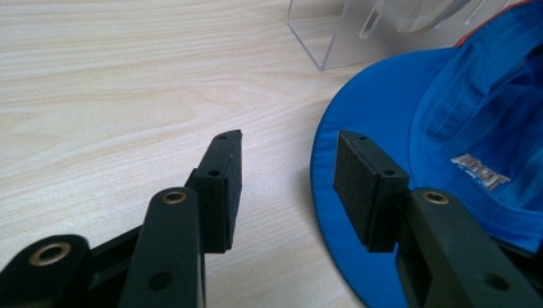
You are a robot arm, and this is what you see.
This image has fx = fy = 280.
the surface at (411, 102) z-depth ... 17.2 cm
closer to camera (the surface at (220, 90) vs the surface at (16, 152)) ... The surface at (16, 152)
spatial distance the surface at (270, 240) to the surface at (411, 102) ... 12.0 cm
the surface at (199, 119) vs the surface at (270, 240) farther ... The surface at (199, 119)
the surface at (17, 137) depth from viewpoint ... 15.2 cm
